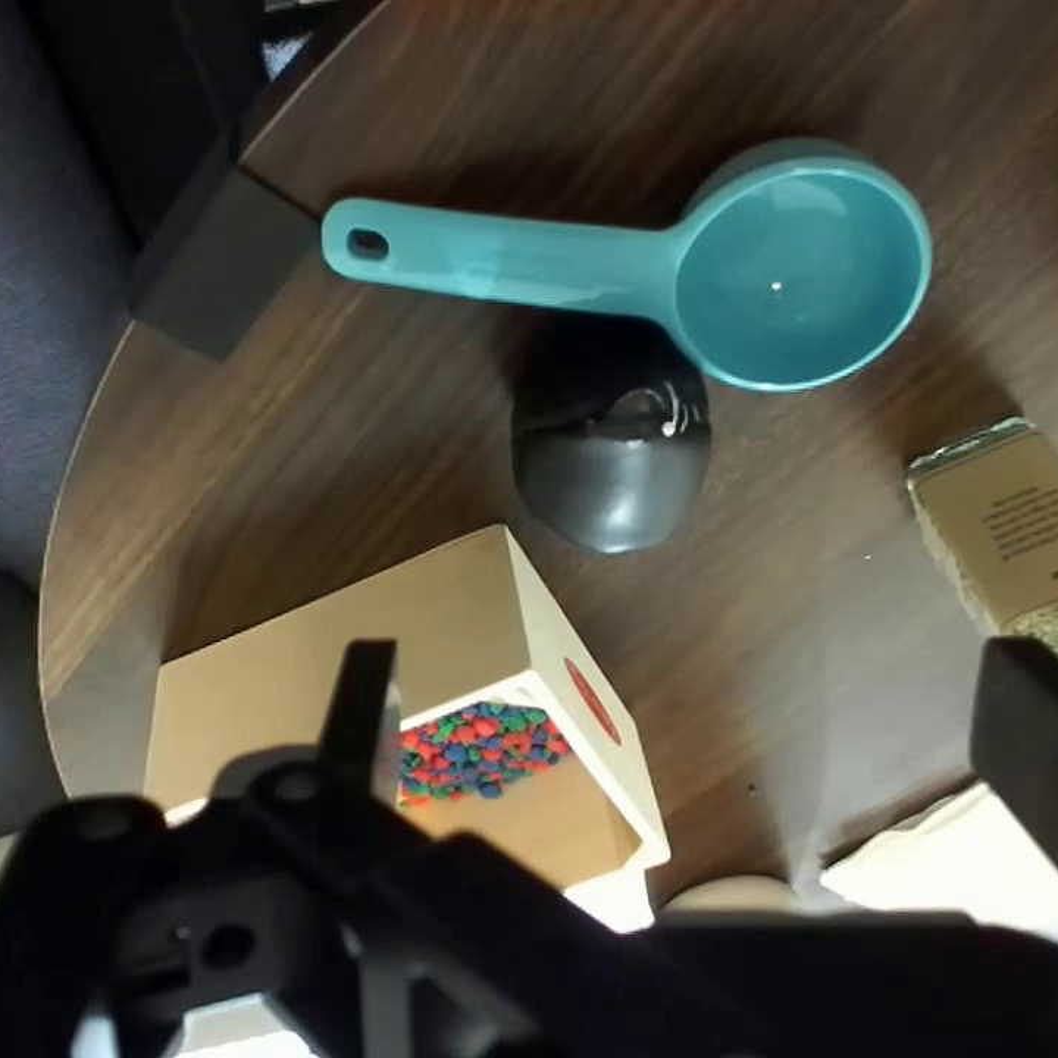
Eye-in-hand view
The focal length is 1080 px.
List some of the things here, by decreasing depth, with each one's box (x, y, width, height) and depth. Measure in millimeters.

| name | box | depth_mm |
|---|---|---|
| beige box | [144, 526, 526, 404] | 326 |
| teal measuring scoop | [322, 140, 610, 251] | 269 |

